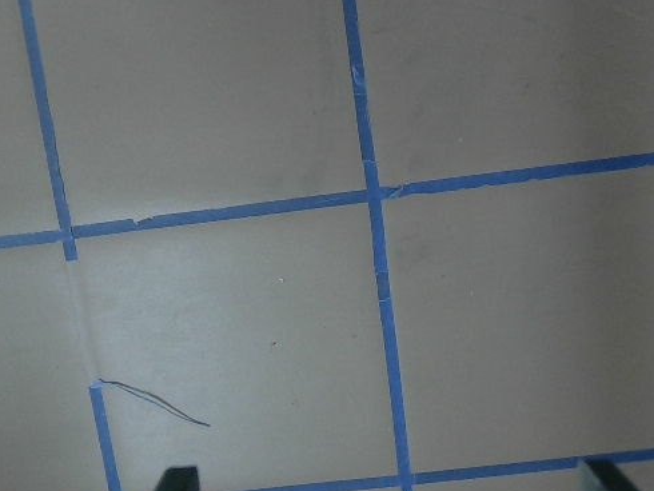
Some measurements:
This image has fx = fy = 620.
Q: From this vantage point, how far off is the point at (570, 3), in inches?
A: roughly 18in
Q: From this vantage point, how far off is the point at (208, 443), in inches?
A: roughly 20in
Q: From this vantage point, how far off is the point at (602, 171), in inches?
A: roughly 19in
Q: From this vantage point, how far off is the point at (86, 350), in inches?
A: roughly 20in
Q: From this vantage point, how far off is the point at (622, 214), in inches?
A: roughly 19in
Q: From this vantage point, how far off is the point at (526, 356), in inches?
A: roughly 20in
